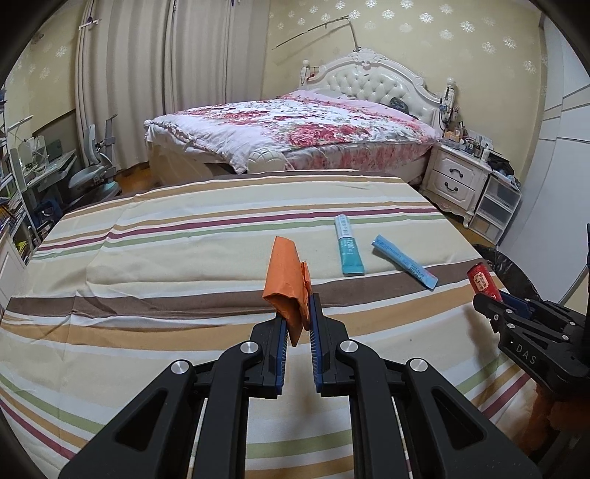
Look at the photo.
For the log: distance between the surface at (360, 250) and the surface at (297, 349) in centimetres? A rough figure will do. Answer: 14
Give me the direct distance from the surface at (467, 299) to the surface at (282, 131). (in centimetres) A rough figure will do. Answer: 65
The surface at (135, 366) closer than 7 centimeters to the lens? Answer: no
